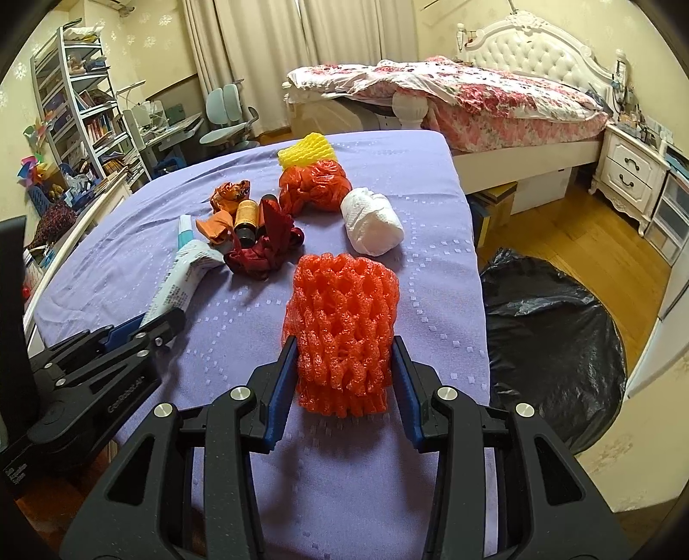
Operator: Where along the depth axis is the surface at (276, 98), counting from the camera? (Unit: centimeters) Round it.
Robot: 228 cm from the camera.
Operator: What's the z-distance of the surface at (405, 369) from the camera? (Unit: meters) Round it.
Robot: Looks like 0.09 m.
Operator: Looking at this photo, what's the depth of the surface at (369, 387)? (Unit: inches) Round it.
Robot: The camera is 4 in from the surface at (369, 387).
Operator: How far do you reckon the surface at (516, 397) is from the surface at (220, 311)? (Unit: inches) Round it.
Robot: About 15 in, straight-line.
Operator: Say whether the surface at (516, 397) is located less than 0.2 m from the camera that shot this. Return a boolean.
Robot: false
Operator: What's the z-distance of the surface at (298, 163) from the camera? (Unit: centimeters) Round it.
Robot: 26 cm or so.
